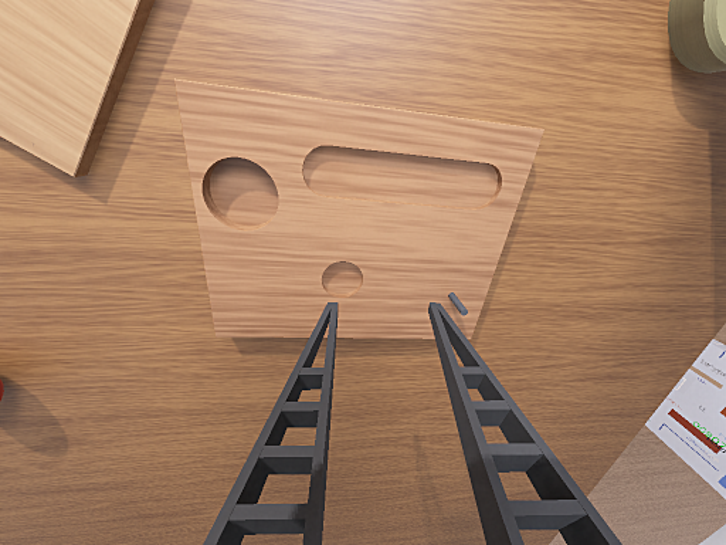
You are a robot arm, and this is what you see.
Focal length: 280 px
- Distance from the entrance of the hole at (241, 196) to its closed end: 1.1 cm
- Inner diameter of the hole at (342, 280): 2.9 cm
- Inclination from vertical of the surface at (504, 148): 90°
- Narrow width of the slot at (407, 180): 2.8 cm
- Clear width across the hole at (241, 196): 4.1 cm
